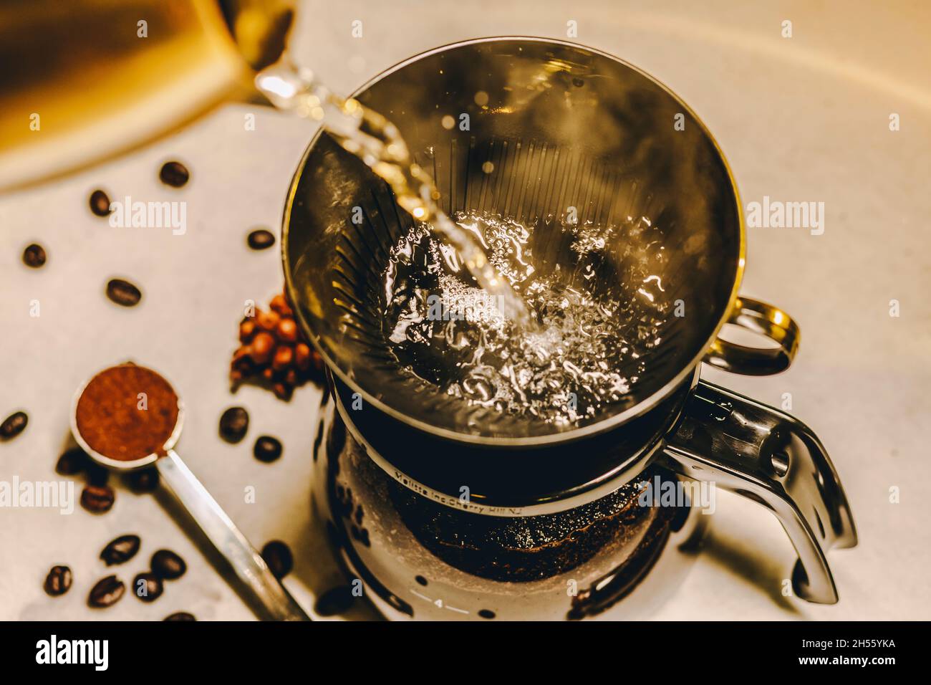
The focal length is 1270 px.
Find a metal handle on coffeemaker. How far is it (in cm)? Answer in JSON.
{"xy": [767, 475], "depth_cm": 38.2}
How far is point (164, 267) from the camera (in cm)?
52.4
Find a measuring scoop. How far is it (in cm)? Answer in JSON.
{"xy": [195, 501], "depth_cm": 48.2}
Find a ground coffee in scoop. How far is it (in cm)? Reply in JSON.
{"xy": [127, 413], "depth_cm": 49.2}
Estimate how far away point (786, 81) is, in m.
0.560
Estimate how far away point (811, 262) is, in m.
0.534
